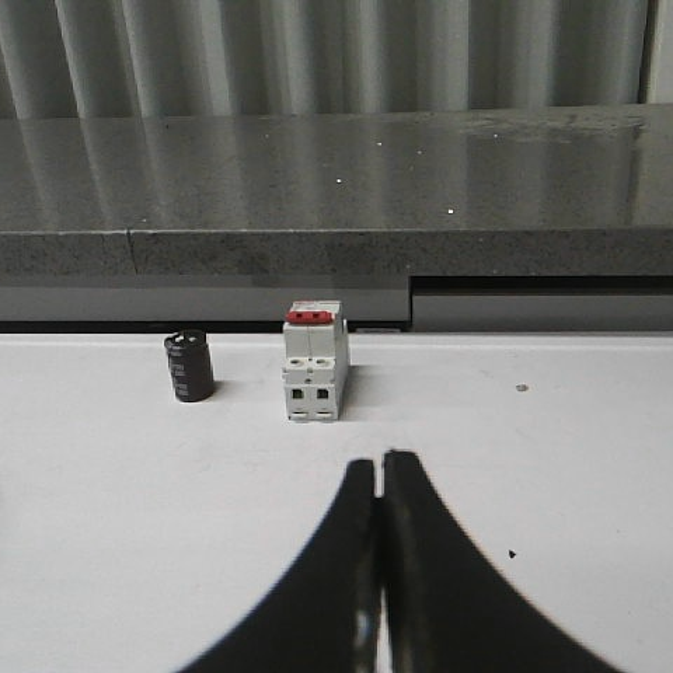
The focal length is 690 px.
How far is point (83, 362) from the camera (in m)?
0.568
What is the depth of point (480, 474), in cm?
42.1
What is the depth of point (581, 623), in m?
0.322
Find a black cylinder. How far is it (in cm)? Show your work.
Pixel: (187, 347)
Edges: (183, 332), (197, 400)
Span in pixels = √((197 - 183)² + (400 - 332)²) = 69 px
Physical span ≈ 5.1 cm
Distance = focal length · physical span / span in pixels = 690 · 5.1 / 69 = 51.0 cm
